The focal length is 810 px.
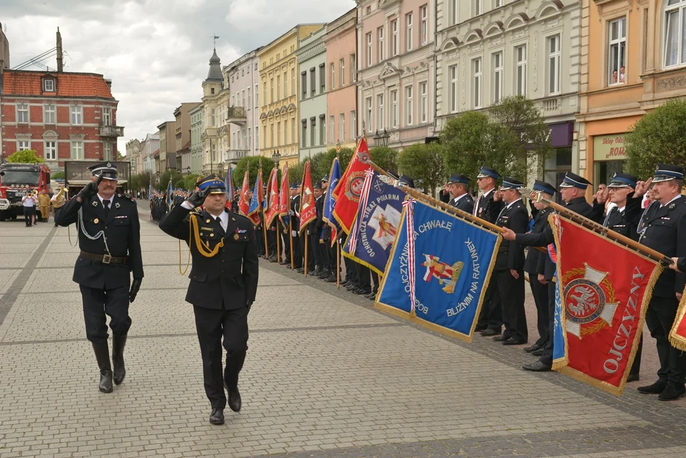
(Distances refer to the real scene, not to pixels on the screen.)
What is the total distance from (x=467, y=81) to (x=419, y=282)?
23.8 metres

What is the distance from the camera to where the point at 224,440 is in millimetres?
6062

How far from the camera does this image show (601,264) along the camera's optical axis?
7066mm

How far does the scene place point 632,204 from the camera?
832cm

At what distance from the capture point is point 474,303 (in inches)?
316

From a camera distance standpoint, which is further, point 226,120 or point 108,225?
point 226,120

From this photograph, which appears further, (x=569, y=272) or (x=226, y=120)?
(x=226, y=120)

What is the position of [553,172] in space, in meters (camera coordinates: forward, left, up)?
(25.97, -6.72, 1.82)

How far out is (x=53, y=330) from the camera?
417 inches

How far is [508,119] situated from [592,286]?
1615 cm

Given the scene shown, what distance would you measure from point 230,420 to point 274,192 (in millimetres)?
13881

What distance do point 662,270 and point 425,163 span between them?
18.5 metres

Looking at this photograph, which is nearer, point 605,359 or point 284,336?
point 605,359

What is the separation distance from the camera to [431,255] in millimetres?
8359

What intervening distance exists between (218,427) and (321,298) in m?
7.71

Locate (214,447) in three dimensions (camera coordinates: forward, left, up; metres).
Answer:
(5.88, 0.93, -1.58)

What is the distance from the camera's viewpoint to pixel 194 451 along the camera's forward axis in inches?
228

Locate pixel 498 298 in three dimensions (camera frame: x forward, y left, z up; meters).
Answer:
(10.54, -2.02, -0.90)

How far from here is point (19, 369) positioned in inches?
326

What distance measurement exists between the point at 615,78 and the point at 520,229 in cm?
1495

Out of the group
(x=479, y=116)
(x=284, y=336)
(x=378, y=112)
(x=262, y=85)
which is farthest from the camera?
(x=262, y=85)

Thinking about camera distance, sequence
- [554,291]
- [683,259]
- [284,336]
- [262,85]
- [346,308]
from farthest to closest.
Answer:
[262,85]
[346,308]
[284,336]
[554,291]
[683,259]

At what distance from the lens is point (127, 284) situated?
7668 mm
